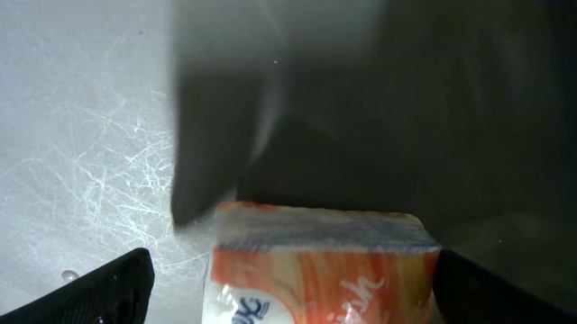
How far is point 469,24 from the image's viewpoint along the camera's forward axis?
0.082m

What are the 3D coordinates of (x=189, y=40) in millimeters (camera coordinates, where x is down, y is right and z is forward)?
(-35, -28, 82)

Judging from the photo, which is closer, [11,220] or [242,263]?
[242,263]

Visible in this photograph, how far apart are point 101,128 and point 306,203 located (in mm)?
71

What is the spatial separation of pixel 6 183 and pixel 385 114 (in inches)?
5.07

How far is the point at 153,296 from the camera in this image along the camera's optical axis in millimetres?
118

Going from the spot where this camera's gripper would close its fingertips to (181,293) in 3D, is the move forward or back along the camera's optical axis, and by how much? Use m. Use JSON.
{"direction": "forward", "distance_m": 0.022}

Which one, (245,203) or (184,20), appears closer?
(184,20)

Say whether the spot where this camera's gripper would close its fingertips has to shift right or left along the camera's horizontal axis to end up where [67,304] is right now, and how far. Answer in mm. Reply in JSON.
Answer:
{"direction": "left", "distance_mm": 47}

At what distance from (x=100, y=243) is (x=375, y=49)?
117mm

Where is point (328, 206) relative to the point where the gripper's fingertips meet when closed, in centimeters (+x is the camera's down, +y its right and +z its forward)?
(-1.8, 1.4, 0.7)

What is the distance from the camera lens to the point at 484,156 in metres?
0.096

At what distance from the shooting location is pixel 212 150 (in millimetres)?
95

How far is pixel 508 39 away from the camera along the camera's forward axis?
8.3cm

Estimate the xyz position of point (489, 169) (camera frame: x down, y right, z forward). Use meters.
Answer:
(0.003, 0.067, 0.097)

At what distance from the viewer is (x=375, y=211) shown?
10.3 cm

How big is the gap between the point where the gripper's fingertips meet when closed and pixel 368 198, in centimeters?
3.6

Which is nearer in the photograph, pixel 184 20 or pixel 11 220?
pixel 184 20

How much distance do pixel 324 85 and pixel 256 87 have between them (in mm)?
20

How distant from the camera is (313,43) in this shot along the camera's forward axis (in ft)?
0.275

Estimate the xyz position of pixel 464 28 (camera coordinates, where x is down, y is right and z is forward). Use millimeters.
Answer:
(-38, 50, 83)

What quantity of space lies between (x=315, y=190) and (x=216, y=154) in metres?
0.035

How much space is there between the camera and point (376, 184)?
0.099 metres

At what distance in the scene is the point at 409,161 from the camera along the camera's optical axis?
0.096 metres

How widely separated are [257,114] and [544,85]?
3.46 inches
